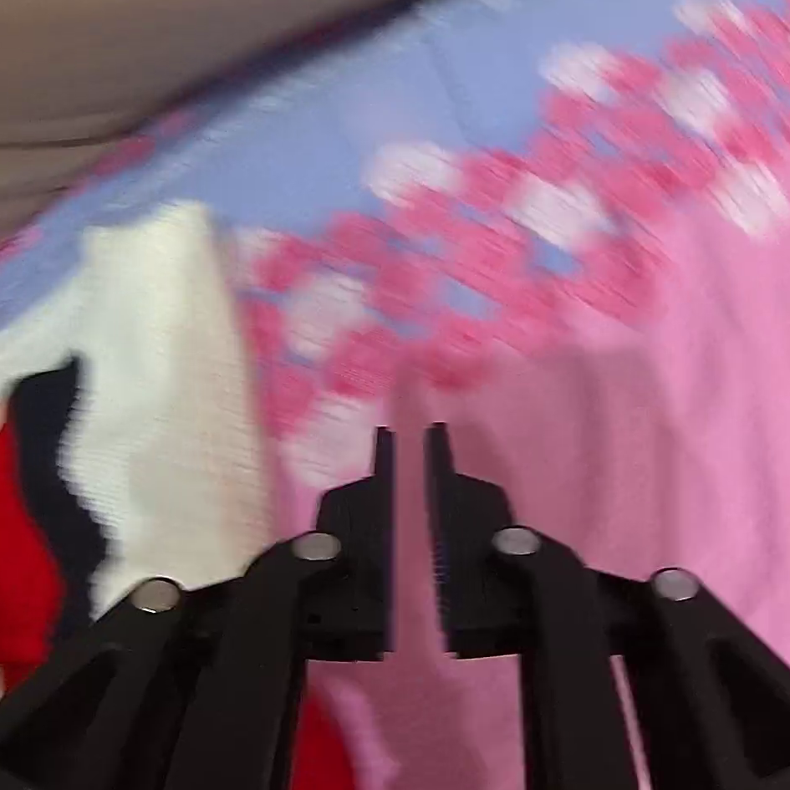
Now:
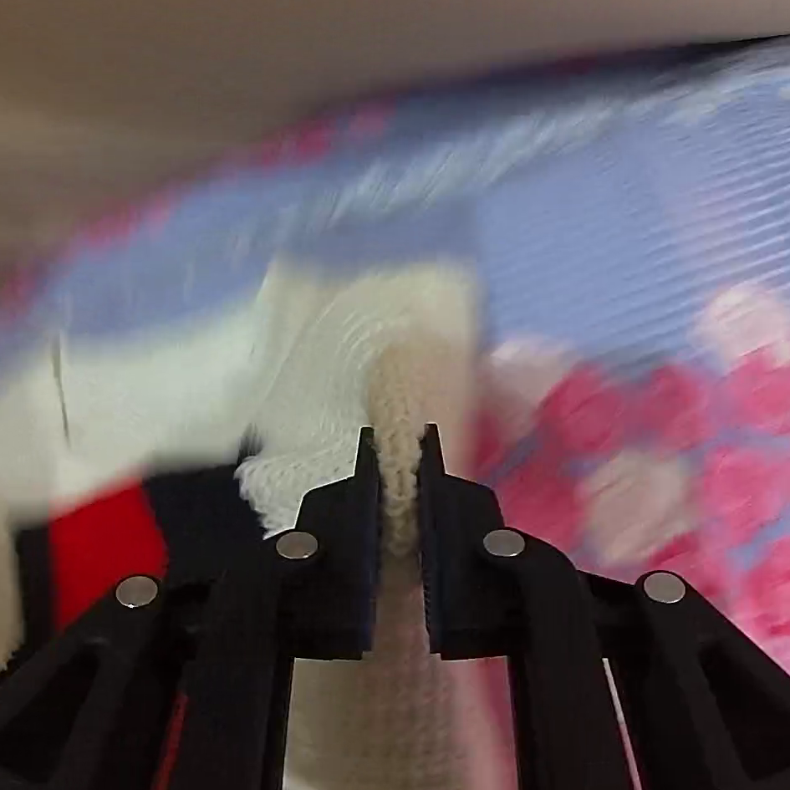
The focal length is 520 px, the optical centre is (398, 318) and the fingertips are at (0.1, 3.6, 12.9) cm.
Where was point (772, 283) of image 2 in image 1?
[432, 137]
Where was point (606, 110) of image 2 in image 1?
[337, 56]
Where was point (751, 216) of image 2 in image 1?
[421, 96]
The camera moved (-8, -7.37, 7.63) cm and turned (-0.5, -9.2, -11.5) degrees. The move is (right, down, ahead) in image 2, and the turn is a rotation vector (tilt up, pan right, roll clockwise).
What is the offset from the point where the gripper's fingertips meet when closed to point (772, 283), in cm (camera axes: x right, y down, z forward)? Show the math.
Match in image 1: (432, 137)
Lens distortion: too large to triangulate
Depth by eye ≈ 18.1 cm
Right of the camera ≈ 16.1 cm
Down from the camera ≈ -1.5 cm
From the fingertips = (right, down, depth) - fingertips = (16.1, -1.5, 18.1) - (0.1, 3.6, 12.9) = (16.0, -5.1, 5.2) cm
If I closed now, would that point be between the fingertips? no
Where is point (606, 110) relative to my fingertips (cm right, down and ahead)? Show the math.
Match in image 1: (337, 56)
Lens distortion: too large to triangulate
Depth by eye ≈ 26.8 cm
Right of the camera ≈ 12.1 cm
Down from the camera ≈ -12.1 cm
From the fingertips = (right, down, depth) - fingertips = (12.1, -12.1, 26.8) - (0.1, 3.6, 12.9) = (12.0, -15.7, 13.9) cm
If I closed now, would that point be between the fingertips? no
